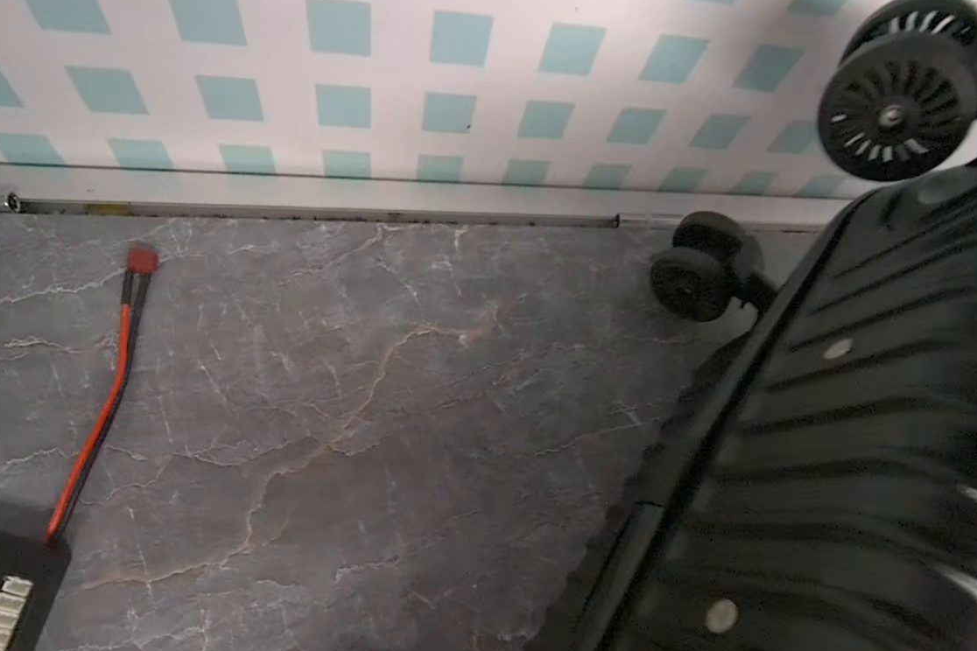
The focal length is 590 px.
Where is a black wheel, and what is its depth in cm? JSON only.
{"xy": [901, 97], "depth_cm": 21.6}
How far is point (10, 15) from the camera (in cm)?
26.0
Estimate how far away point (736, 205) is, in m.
0.433
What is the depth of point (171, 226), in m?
0.331
